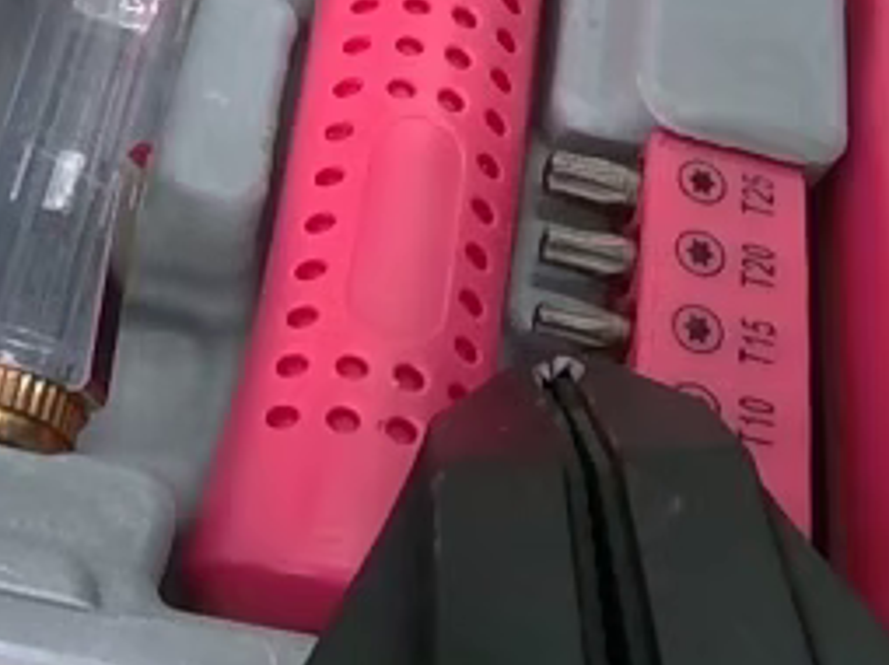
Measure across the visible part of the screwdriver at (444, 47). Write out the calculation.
Real size ≈ 2.0 cm
Edge pixels: (312, 16), (533, 68)
Apparent size = √((533 − 312)² + (68 − 16)²) = 227 px
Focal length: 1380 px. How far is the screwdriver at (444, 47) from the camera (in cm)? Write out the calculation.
Distance = focal length × real size ÷ apparent size = 1380 × 2.0 ÷ 227 = 12.2 cm
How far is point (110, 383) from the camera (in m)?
0.113
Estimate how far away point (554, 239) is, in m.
0.119
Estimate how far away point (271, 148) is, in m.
0.118
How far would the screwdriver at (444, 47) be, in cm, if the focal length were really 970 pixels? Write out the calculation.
Distance = focal length × real size ÷ apparent size = 970 × 2.0 ÷ 227 = 8.5 cm
